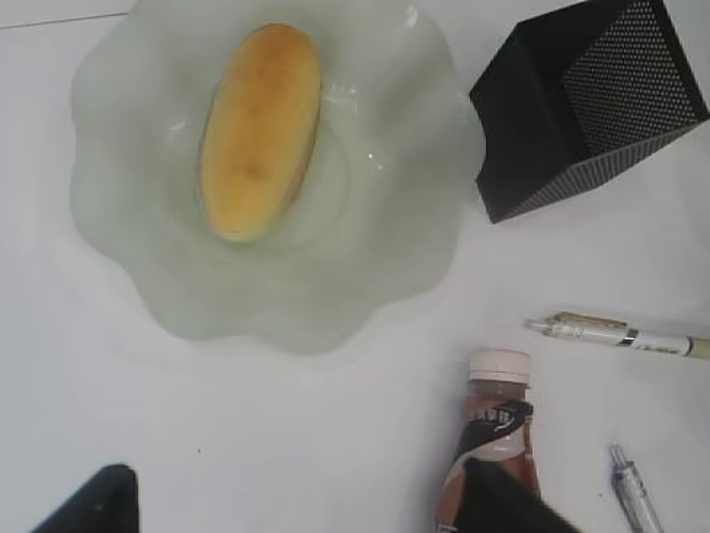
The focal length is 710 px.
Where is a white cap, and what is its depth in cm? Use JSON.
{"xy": [491, 364], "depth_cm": 38.4}
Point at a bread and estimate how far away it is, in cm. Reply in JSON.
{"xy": [261, 131], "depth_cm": 36.2}
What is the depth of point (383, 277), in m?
0.388
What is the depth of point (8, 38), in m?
0.428
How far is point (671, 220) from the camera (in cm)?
43.8
